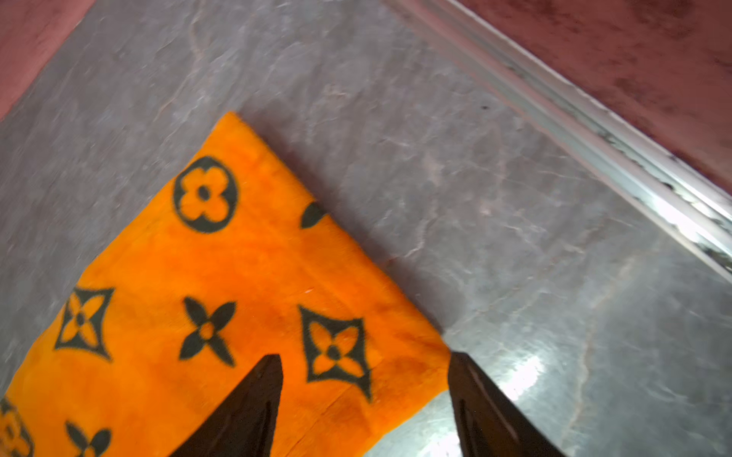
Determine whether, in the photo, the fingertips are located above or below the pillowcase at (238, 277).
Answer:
below
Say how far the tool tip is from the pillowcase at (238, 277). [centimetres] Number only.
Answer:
13.9
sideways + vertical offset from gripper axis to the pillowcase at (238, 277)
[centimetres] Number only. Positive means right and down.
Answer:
[-9.6, 3.3]
